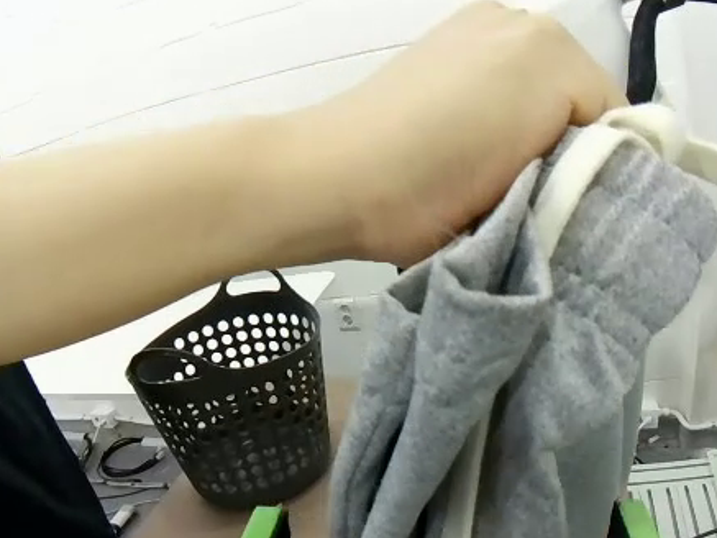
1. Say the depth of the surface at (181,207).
17.0 centimetres from the camera.
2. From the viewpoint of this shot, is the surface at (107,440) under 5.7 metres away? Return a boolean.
True
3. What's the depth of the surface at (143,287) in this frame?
Estimated at 17.5 centimetres.
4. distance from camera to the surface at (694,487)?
73.4 centimetres, roughly.
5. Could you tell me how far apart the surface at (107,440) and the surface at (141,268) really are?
I get 274.8 centimetres.
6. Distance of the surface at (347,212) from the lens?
It's 17.0 centimetres away.
